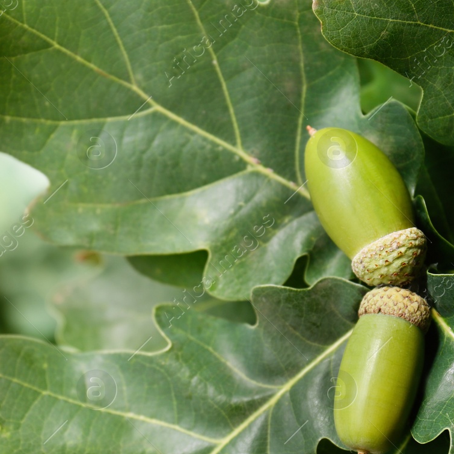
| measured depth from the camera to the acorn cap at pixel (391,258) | 17 centimeters |
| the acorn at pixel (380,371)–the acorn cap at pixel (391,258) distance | 2 centimeters |
